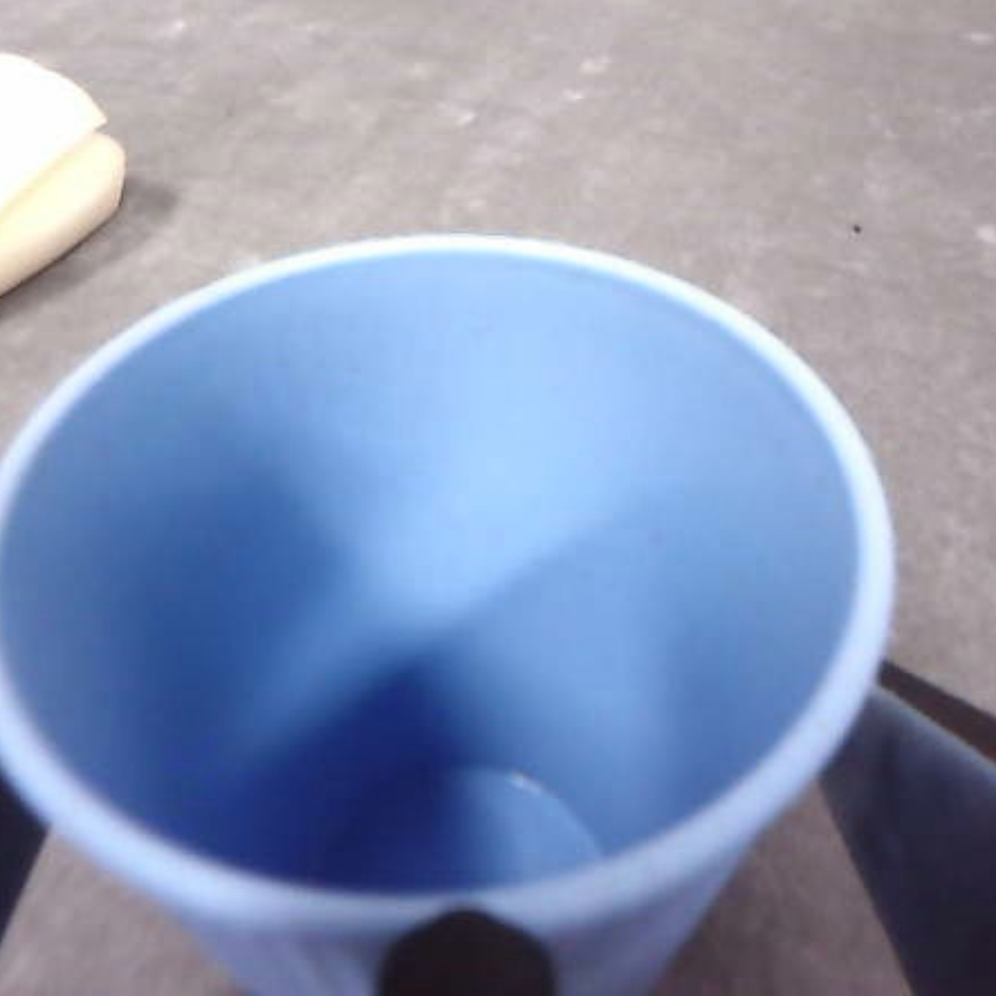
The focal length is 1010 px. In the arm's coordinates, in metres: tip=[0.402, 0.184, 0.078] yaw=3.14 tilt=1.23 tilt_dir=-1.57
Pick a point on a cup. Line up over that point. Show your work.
Cup: pixel (429, 579)
Where the gripper would land: (444, 850)
Offset right in the image: about -0.003 m
Offset up in the image: about 0.018 m
Image right, in the arm's axes = (cos(yaw), sin(yaw)) = (cos(3.14), sin(3.14)) = (-1.000, 0.002)
Image up, in the arm's axes = (-sin(yaw), cos(yaw)) = (-0.002, -1.000)
Move = offset right * image right + offset up * image up = -0.003 * (-1.000, 0.002) + 0.018 * (-0.002, -1.000) = (0.003, -0.018) m
Target = tip + move = (0.402, 0.184) + (0.003, -0.018) = (0.405, 0.166) m
Distance to move = sqrt(0.003^2 + (-0.018)^2) = 0.018 m
Already lined up (within 0.02 m)? 0.018 < 0.02, so yes
